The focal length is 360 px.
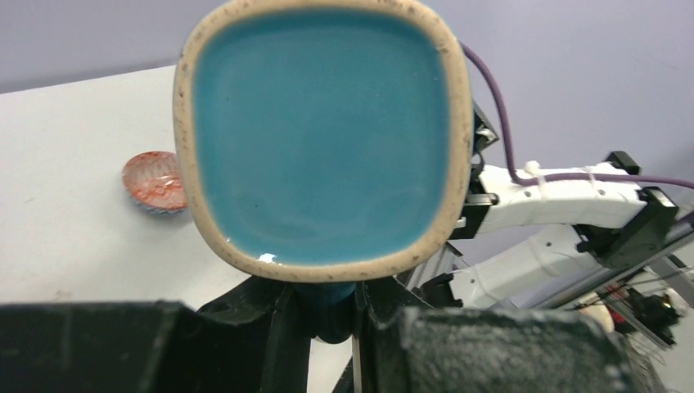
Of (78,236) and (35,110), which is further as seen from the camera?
(35,110)

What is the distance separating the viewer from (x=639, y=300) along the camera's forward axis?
3.903ft

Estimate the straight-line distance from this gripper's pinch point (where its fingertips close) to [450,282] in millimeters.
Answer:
464

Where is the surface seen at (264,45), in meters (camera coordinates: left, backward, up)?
(0.014, -0.062, 0.027)

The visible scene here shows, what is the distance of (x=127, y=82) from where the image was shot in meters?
0.717

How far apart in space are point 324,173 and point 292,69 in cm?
2.0

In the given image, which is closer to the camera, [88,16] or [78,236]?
[78,236]

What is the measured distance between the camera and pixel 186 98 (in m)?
0.062

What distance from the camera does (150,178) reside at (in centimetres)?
57.4

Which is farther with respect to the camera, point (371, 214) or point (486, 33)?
point (486, 33)

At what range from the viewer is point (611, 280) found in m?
0.674

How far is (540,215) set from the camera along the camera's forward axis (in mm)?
383

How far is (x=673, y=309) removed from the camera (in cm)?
115.7

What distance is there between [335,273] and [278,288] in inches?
0.99

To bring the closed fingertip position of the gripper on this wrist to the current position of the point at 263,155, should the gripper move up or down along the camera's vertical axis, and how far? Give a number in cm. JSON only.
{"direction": "up", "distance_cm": 2.5}

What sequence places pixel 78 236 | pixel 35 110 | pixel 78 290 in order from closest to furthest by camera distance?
pixel 78 290 < pixel 78 236 < pixel 35 110

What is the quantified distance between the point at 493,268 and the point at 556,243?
0.095 m

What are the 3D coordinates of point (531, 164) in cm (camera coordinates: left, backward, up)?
(-20.8, -39.2, 4.1)

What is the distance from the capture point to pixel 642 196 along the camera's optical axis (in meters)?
0.382

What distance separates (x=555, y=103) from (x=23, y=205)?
89.1 cm

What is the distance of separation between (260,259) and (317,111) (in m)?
0.030

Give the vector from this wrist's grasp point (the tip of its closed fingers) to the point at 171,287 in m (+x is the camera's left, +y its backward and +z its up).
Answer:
(0.241, -0.350, -0.106)

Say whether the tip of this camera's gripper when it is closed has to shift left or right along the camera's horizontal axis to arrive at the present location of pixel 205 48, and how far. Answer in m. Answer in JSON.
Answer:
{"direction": "left", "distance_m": 0.019}

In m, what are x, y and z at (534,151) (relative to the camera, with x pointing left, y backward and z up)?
(-0.396, -0.735, 0.102)

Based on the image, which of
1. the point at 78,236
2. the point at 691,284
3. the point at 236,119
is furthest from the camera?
the point at 691,284

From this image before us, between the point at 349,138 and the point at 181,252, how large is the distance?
54.4 centimetres

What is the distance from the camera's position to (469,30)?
0.675 meters
